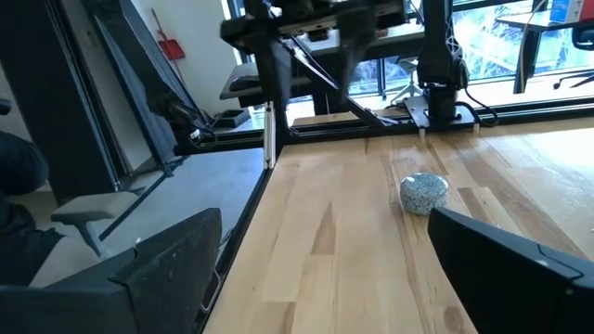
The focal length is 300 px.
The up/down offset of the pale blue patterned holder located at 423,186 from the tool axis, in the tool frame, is 11 cm down.
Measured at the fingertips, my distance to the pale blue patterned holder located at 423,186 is 34 cm.
